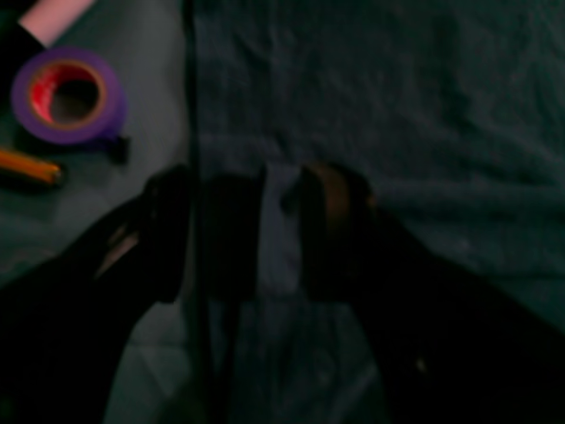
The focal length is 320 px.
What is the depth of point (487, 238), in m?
0.18
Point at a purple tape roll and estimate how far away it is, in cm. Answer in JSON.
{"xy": [62, 65], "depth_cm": 16.7}
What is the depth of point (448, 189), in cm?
18.2
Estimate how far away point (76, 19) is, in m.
0.18
